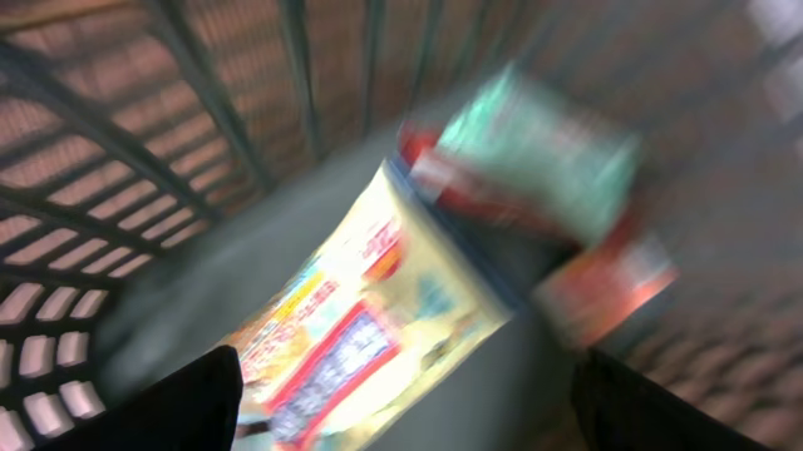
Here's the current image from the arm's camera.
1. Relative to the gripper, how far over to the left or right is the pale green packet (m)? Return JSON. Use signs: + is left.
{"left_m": -0.095}
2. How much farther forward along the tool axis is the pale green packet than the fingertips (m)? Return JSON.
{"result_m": 0.209}
